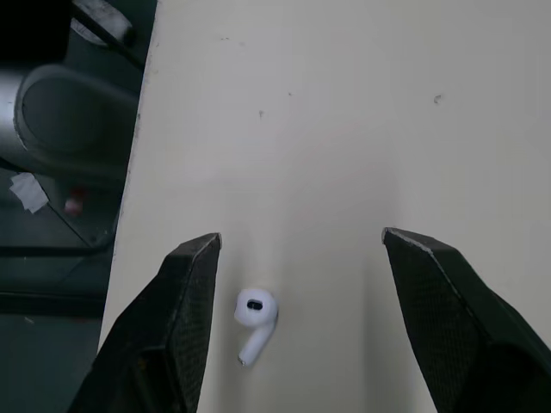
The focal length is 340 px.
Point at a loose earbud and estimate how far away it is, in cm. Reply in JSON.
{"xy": [254, 320], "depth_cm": 13.7}
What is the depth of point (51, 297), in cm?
84.3
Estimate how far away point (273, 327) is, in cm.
14.0
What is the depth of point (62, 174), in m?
0.288
